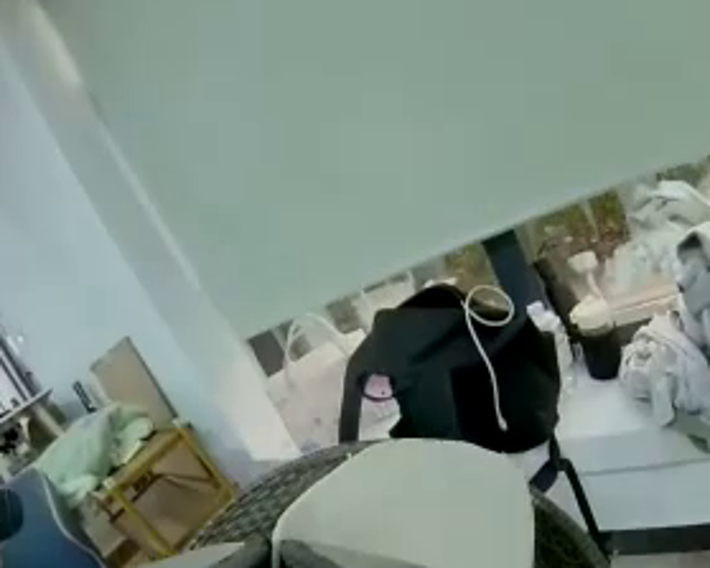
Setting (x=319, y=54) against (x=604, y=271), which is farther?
(x=604, y=271)

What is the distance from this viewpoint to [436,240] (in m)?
0.868

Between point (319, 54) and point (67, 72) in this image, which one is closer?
point (319, 54)

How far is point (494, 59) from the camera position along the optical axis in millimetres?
689

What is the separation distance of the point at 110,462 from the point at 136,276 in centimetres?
59.2

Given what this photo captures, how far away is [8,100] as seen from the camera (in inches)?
42.52

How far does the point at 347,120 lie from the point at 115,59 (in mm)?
853

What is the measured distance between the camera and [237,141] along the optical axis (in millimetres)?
996

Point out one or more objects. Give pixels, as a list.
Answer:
- white cushion (446, 520)

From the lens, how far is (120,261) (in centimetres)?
111.6

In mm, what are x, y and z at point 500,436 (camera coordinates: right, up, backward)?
(261, -256, -634)

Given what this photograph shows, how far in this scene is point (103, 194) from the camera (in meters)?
1.108

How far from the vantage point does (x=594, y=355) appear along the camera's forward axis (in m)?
0.763

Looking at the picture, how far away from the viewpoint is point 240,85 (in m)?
0.928

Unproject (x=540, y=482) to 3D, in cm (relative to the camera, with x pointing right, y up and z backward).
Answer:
(36.1, -35.1, -64.3)

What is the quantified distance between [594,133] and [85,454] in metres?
1.435

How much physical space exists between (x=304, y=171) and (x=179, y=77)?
48.0cm

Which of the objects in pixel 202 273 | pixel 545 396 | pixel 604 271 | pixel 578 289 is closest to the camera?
pixel 545 396
